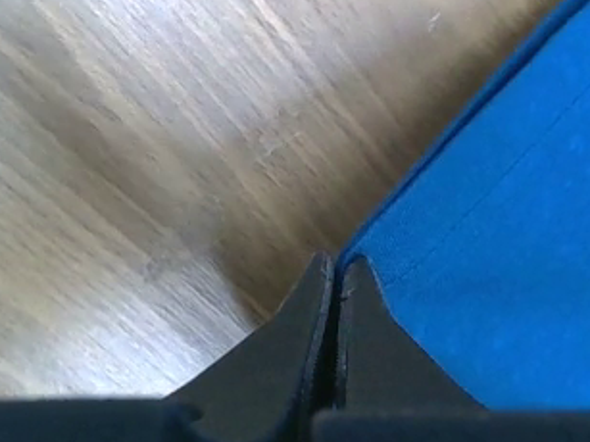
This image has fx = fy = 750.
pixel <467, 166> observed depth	7.5 inches
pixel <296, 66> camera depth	7.1 inches
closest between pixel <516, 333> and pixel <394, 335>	pixel <394, 335>
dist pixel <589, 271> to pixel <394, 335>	5.2 inches
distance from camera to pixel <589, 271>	8.3 inches
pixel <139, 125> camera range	6.8 inches
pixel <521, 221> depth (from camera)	7.8 inches
